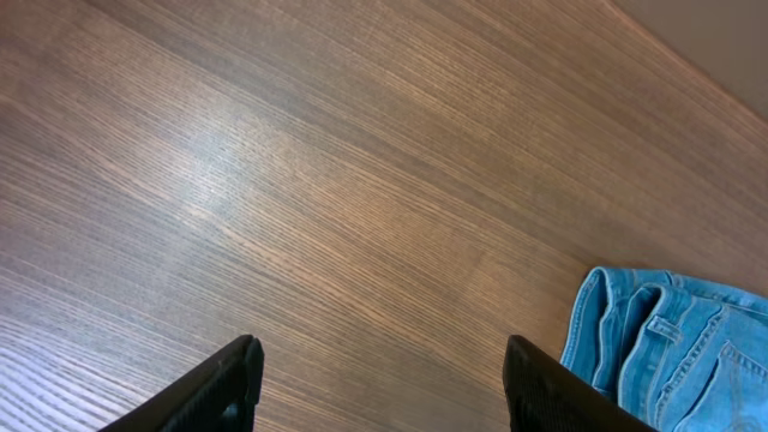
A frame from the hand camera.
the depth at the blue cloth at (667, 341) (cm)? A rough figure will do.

Roughly 36 centimetres.

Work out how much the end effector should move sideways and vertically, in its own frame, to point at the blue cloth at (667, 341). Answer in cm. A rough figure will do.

Right by 27 centimetres, then down by 19 centimetres.

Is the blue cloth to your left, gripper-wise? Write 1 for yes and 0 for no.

0

